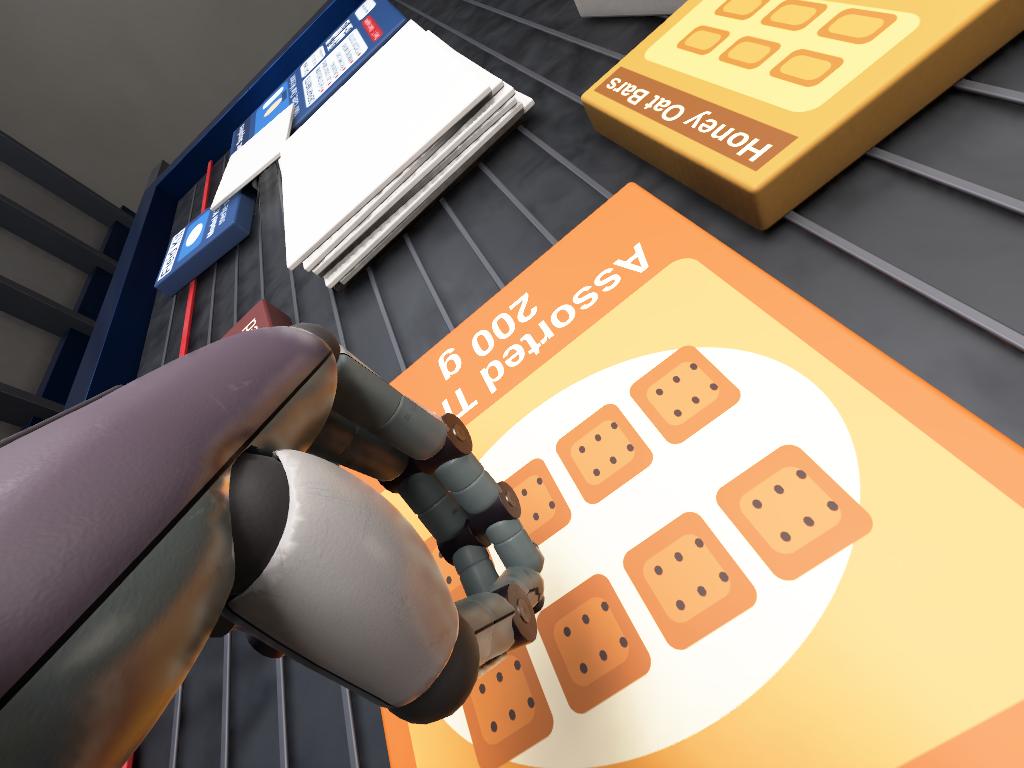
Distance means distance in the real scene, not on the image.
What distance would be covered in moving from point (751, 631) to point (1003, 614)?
0.09 m

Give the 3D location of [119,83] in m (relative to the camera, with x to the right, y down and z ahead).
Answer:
(-1.884, -1.442, 2.363)

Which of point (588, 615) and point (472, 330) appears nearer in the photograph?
point (588, 615)

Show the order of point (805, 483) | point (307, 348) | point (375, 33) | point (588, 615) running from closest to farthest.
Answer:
point (307, 348) → point (805, 483) → point (588, 615) → point (375, 33)

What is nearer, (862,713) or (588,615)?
(862,713)

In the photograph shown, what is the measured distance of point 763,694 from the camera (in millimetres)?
202

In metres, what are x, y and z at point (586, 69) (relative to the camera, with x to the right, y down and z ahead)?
(0.095, -0.401, 0.628)

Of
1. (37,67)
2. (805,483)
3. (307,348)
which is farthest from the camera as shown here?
(37,67)

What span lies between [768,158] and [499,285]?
25.6 cm

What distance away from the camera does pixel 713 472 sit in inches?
10.02

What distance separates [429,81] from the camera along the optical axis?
0.69 meters

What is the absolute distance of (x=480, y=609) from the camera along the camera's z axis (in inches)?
4.83

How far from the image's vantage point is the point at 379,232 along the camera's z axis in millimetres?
637

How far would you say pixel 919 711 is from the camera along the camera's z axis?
0.18 m

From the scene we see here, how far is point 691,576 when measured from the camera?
237 millimetres

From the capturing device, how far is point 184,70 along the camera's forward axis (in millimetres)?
2419

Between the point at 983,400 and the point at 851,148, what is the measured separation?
191 millimetres

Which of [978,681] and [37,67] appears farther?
[37,67]

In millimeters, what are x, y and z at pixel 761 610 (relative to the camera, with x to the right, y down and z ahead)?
(110, 99, 216)

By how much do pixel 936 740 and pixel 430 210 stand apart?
668mm

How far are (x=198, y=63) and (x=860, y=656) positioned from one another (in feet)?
10.69

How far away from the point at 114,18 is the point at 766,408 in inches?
126.41

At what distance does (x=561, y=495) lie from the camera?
0.29 meters
